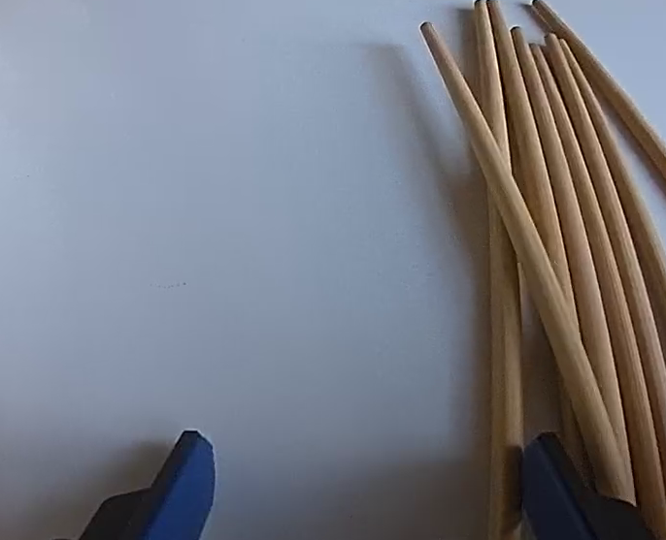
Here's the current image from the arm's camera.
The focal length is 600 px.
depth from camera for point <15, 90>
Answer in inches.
6.7 in
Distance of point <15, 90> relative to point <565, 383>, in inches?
7.3 in
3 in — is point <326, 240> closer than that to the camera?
nope
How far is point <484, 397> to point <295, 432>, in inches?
1.7 in
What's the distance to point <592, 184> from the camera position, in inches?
6.0 in
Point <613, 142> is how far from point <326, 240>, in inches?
3.5 in
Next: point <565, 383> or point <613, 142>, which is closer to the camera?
point <565, 383>
